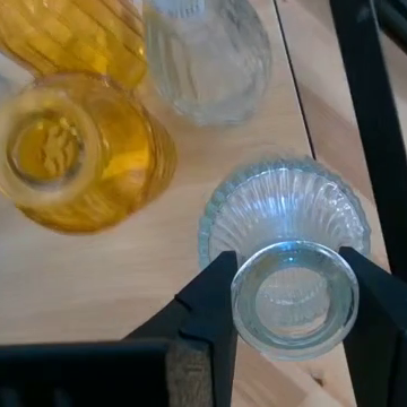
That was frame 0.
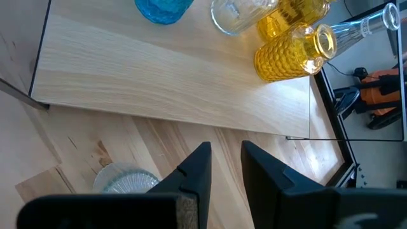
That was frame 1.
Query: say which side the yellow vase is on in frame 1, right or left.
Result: Right.
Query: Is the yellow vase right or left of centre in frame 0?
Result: Left.
